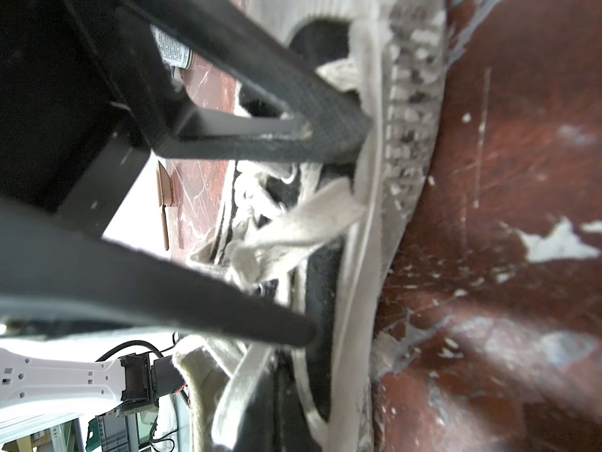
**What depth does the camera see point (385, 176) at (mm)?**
75 mm

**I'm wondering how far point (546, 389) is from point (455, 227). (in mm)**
42 mm

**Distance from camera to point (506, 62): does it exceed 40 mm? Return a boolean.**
True

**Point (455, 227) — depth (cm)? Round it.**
9 cm

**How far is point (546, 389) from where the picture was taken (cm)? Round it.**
7 cm

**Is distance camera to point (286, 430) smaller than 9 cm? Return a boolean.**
True

